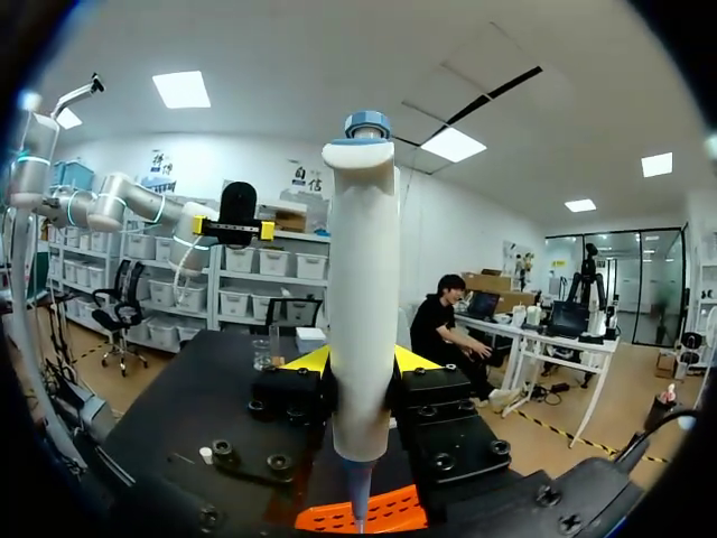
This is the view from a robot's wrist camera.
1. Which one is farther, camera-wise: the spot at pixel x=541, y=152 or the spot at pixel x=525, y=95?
the spot at pixel x=541, y=152
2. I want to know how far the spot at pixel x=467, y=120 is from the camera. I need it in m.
1.88 m
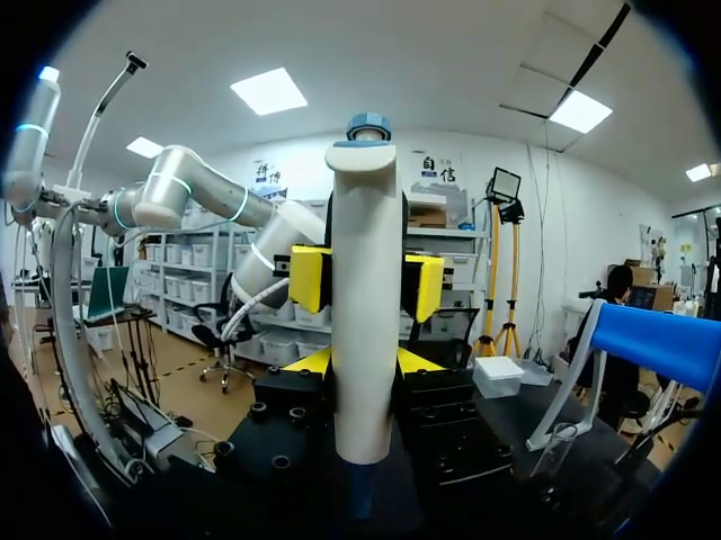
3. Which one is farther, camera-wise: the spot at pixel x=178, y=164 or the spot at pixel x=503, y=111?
the spot at pixel x=503, y=111
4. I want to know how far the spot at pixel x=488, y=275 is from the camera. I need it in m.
1.67 m
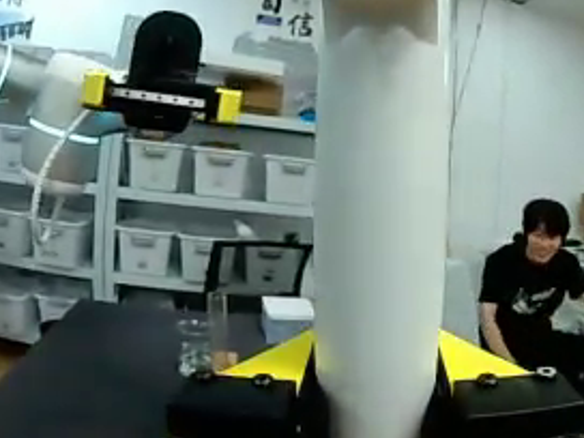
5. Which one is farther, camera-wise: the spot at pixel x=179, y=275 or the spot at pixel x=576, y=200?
the spot at pixel x=576, y=200
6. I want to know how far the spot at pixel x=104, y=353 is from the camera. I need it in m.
0.74 m
